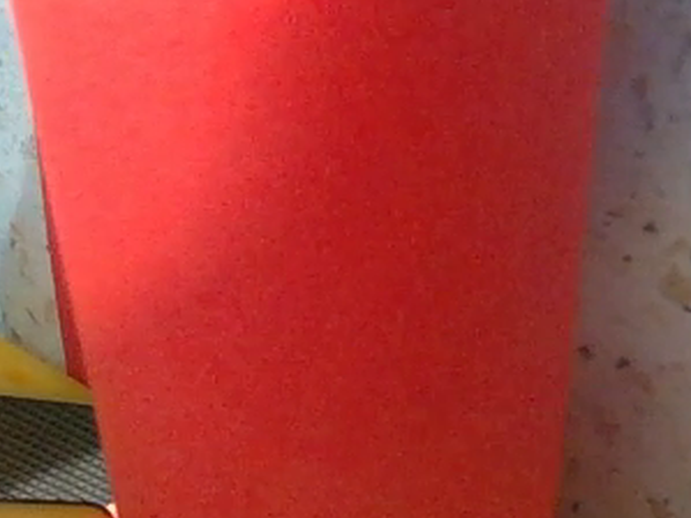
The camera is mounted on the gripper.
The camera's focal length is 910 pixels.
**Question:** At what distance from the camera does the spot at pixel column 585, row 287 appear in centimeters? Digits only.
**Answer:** 7.7

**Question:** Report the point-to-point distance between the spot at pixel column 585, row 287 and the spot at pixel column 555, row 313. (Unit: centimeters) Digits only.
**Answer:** 1.6

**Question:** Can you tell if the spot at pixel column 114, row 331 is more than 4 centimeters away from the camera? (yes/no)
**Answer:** Yes.

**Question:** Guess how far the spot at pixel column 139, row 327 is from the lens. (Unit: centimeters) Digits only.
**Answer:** 6.3

